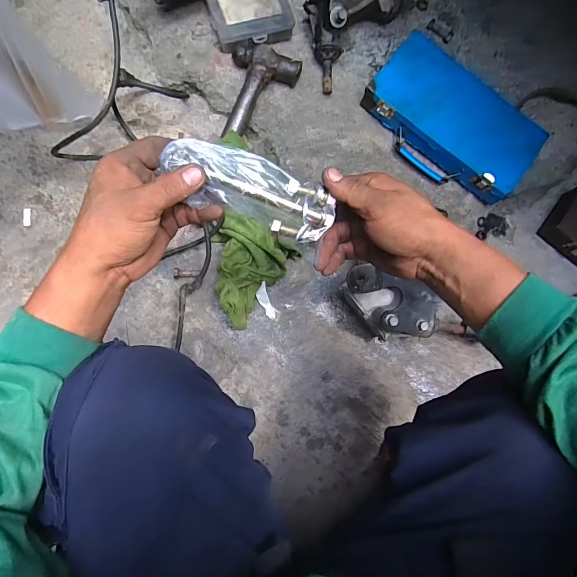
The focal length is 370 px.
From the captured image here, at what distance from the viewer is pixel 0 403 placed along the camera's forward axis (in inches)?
10.18

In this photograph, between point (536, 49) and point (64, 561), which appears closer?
point (64, 561)

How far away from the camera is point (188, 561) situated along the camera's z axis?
0.867 ft

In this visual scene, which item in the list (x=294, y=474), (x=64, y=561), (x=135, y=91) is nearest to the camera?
(x=64, y=561)

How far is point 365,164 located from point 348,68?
0.188 meters

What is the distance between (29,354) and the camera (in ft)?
0.896

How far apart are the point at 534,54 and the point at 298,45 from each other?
0.504m

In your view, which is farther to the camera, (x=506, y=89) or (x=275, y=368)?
(x=506, y=89)

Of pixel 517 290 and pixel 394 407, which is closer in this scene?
pixel 517 290

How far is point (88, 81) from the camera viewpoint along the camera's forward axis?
0.694 m

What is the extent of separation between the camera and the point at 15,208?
2.124ft

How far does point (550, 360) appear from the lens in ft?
0.849

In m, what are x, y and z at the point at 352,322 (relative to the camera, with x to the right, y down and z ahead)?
(0.114, 0.061, 0.671)

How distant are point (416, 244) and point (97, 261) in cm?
25.2

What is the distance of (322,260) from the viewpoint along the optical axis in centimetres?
35.2

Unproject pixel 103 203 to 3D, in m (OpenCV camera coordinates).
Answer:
(-0.139, -0.064, 0.281)

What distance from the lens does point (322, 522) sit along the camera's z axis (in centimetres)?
62.3

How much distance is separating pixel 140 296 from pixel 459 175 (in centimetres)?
61.3

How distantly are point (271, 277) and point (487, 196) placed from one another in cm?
41.6

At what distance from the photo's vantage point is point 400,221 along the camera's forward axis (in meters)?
0.305

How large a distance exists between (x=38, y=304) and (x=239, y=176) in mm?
185

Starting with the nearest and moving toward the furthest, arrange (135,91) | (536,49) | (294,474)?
(294,474) < (135,91) < (536,49)

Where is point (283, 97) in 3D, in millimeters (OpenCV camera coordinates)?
(-9, -347, 681)
